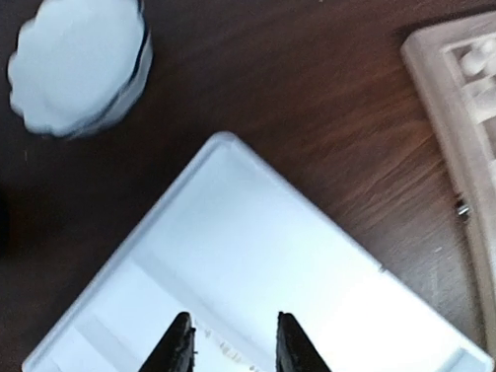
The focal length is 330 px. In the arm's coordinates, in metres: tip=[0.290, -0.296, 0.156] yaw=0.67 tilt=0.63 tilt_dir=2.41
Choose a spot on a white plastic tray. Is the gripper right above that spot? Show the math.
White plastic tray: pixel (234, 250)
Going straight down, the gripper lands at: (259, 266)
Gap right in the image: about -0.019 m
Gap up in the image: about 0.011 m
Image right, in the arm's axes = (cos(yaw), sin(yaw)) = (cos(0.67), sin(0.67)) = (0.784, 0.621)
Image up, in the arm's axes = (-sin(yaw), cos(yaw)) = (-0.621, 0.784)
Move = gap right * image right + gap up * image up = -0.019 * (0.784, 0.621) + 0.011 * (-0.621, 0.784) = (-0.022, -0.003) m
Goal = tip + move = (0.290, -0.296) + (-0.022, -0.003) = (0.268, -0.299) m
Distance to move = sqrt((-0.022)^2 + (-0.003)^2) = 0.022 m
Lined up (within 0.02 m)? 0.022 >= 0.02, so no
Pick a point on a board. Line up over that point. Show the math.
Board: pixel (472, 66)
Going straight down, the gripper lands at: (259, 266)
Gap right in the image: about 0.179 m
Gap up in the image: about 0.148 m
Image right, in the arm's axes = (cos(yaw), sin(yaw)) = (cos(0.67), sin(0.67)) = (0.784, 0.621)
Image up, in the arm's axes = (-sin(yaw), cos(yaw)) = (-0.621, 0.784)
Move = gap right * image right + gap up * image up = 0.179 * (0.784, 0.621) + 0.148 * (-0.621, 0.784) = (0.048, 0.227) m
Goal = tip + move = (0.290, -0.296) + (0.048, 0.227) = (0.338, -0.069) m
Distance to move = sqrt(0.048^2 + 0.227^2) = 0.232 m
Already lined up (within 0.02 m)? 0.232 >= 0.02, so no
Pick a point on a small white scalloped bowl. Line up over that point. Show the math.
Small white scalloped bowl: pixel (80, 64)
Going straight down, the gripper lands at: (259, 266)
Gap right in the image: about -0.162 m
Gap up in the image: about 0.168 m
Image right, in the arm's axes = (cos(yaw), sin(yaw)) = (cos(0.67), sin(0.67)) = (0.784, 0.621)
Image up, in the arm's axes = (-sin(yaw), cos(yaw)) = (-0.621, 0.784)
Move = gap right * image right + gap up * image up = -0.162 * (0.784, 0.621) + 0.168 * (-0.621, 0.784) = (-0.231, 0.031) m
Goal = tip + move = (0.290, -0.296) + (-0.231, 0.031) = (0.059, -0.265) m
Distance to move = sqrt((-0.231)^2 + 0.031^2) = 0.233 m
Already lined up (within 0.02 m)? 0.233 >= 0.02, so no
